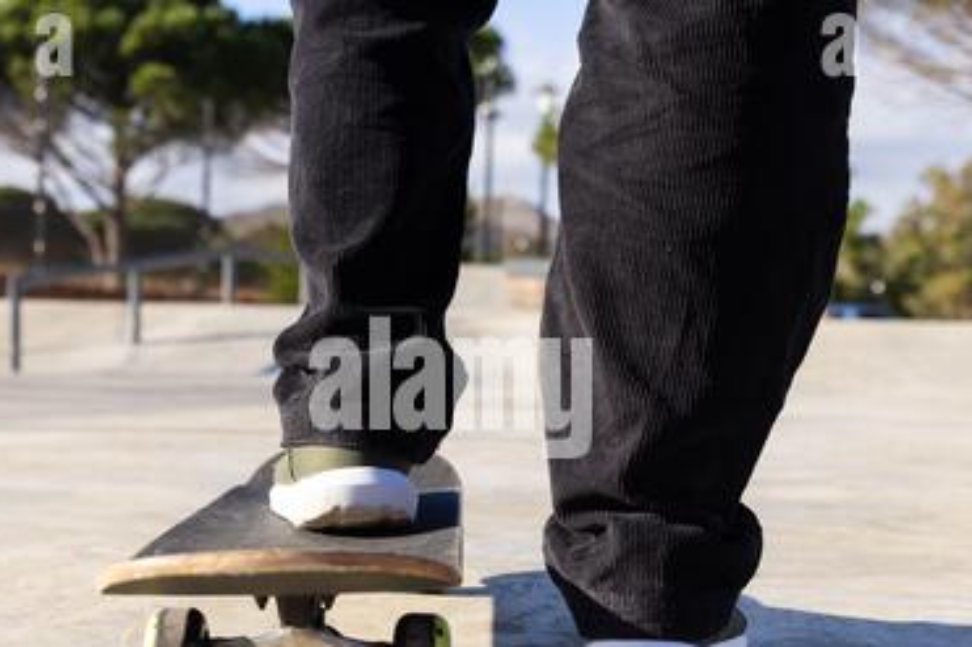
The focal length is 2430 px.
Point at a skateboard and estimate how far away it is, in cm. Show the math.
Location: (299, 588)
Endpoints: (103, 593), (462, 577)
Span in the image = sqrt((462 - 103)^2 + (593 - 577)^2) = 359 px
Actual span ≈ 21.8 cm
Depth = focal length * actual span / span in the image = 2430 * 21.8 / 359 = 147.6 cm
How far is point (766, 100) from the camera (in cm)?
147.6
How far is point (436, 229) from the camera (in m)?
1.59
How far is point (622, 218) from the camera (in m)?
1.50
